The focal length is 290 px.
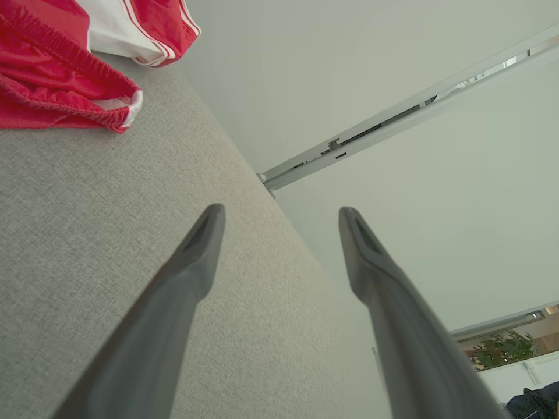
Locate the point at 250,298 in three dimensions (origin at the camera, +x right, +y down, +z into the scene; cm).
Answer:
(-3.2, 9.9, 31.8)

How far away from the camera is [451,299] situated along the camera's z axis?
1186mm

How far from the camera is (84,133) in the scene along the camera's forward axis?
0.685 feet

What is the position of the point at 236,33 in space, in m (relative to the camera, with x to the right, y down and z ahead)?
(-0.105, -0.437, 0.681)

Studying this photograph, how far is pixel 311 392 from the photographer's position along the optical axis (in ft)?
1.181

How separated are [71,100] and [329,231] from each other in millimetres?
920

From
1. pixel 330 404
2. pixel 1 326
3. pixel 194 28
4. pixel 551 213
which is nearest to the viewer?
pixel 1 326

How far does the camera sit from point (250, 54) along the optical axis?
2.326 feet

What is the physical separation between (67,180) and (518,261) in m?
1.354

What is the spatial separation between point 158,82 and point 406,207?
2.809 feet

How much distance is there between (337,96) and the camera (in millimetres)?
765

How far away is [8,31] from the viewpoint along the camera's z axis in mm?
156

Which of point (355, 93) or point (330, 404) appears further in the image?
point (355, 93)

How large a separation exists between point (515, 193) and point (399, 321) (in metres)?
1.099

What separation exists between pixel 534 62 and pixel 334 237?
73.3cm

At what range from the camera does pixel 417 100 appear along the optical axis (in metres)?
0.761

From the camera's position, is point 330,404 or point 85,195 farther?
point 330,404

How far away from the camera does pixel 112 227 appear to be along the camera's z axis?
203mm

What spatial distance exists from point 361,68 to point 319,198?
0.409 m

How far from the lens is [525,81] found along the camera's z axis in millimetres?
714

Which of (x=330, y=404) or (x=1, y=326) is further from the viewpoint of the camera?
(x=330, y=404)

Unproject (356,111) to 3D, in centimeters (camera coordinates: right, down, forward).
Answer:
(21.4, -27.5, 78.8)

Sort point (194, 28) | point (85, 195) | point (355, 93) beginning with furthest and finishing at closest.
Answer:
point (355, 93)
point (194, 28)
point (85, 195)
